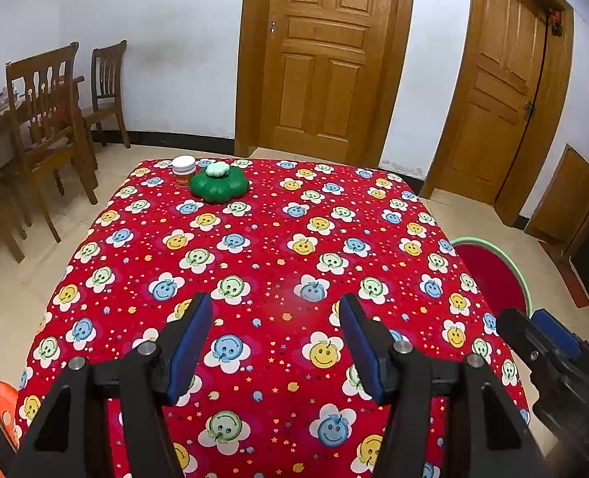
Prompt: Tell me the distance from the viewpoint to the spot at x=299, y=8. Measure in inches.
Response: 46.1 in

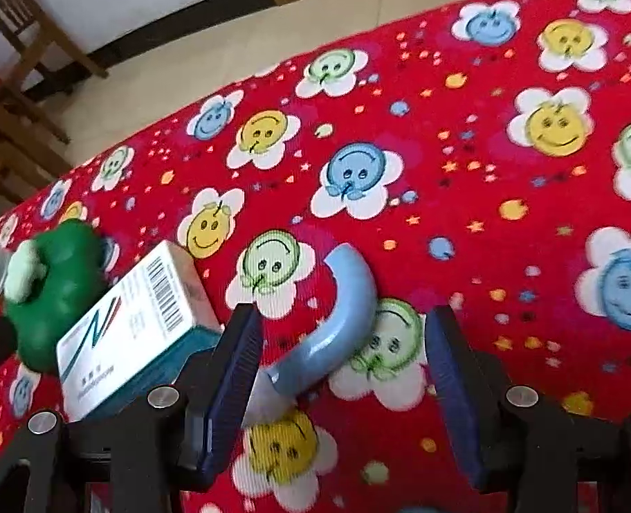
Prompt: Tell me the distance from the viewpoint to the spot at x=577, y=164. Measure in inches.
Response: 5.4 in

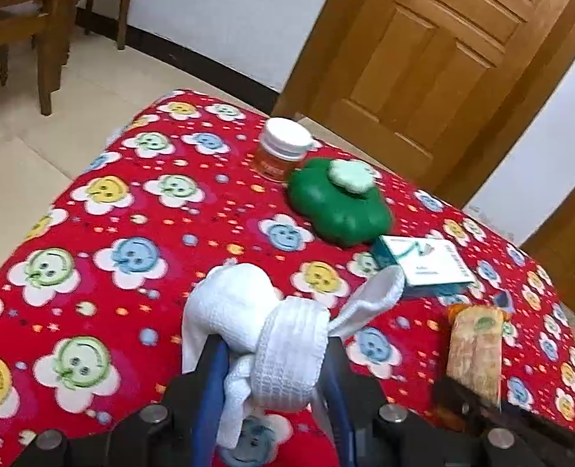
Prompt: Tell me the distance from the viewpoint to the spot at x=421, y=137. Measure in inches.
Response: 63.9 in

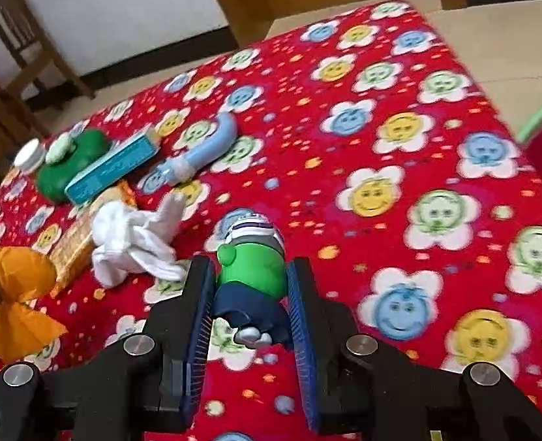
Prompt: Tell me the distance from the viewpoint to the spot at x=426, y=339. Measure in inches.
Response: 6.6 in

